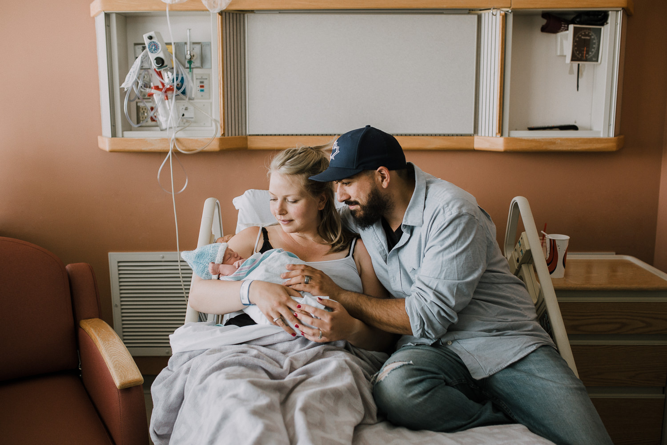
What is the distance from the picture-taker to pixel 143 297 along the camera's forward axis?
2508mm

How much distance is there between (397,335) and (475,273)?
0.44 meters

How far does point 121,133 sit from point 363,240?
1378 mm

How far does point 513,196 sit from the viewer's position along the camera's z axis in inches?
96.1

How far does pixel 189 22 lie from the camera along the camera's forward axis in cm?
232

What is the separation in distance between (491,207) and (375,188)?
1.09 metres

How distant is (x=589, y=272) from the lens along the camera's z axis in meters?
2.12

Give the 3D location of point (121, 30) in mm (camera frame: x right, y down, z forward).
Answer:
(-999, -907, 2320)

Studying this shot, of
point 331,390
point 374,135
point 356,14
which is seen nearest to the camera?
point 331,390

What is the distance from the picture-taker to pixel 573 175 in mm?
2400

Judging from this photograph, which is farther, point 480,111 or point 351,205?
point 480,111

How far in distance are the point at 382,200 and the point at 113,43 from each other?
5.17 feet

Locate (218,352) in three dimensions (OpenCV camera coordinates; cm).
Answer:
(-33, 37, 140)

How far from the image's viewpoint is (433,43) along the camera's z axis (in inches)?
90.0

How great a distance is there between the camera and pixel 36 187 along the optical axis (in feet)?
8.04

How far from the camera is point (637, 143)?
7.76ft

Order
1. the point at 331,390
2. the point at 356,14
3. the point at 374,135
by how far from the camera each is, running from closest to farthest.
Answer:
the point at 331,390 → the point at 374,135 → the point at 356,14

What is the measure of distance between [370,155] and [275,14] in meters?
1.13

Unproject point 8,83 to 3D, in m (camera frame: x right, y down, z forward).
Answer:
(-1.57, -0.67, 2.37)

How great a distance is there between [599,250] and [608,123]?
0.63 meters

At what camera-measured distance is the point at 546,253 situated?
2.13m

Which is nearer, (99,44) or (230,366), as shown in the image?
(230,366)

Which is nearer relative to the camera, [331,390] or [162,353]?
[331,390]
